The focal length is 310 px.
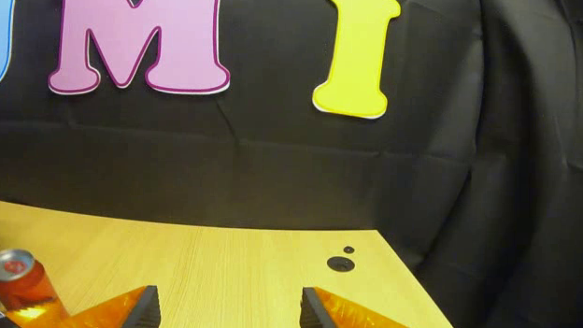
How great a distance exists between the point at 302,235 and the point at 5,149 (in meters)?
0.684

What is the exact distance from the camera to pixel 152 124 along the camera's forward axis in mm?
462

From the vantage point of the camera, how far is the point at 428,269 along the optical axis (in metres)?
0.739

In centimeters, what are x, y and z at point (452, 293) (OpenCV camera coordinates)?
(45.8, 37.3, 64.4)

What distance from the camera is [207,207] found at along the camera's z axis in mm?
563

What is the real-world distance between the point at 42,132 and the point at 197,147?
31.1 cm

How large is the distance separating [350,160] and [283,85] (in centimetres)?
20.9

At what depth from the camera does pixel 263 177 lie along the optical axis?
0.553 meters

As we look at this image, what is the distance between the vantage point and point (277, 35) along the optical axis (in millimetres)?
448

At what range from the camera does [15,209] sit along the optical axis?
480 millimetres

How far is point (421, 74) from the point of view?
1.772 feet

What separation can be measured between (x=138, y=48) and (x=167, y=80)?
80mm

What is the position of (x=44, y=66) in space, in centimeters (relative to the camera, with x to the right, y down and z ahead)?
(-41.6, -20.6, 36.2)

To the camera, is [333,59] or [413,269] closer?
[333,59]

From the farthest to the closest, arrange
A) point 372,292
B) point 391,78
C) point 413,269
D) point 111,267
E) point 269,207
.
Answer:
point 413,269 > point 269,207 > point 391,78 > point 372,292 > point 111,267

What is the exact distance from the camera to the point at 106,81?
0.407 meters

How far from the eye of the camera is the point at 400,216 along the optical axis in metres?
0.672

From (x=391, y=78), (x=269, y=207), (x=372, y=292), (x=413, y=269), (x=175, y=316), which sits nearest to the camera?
(x=175, y=316)

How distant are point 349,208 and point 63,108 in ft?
2.010

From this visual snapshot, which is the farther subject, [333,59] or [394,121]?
[394,121]

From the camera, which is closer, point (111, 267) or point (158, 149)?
point (111, 267)

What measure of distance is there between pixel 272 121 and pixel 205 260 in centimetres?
29.7

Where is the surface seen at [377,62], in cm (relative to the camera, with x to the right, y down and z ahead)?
(16.7, -20.9, 50.7)
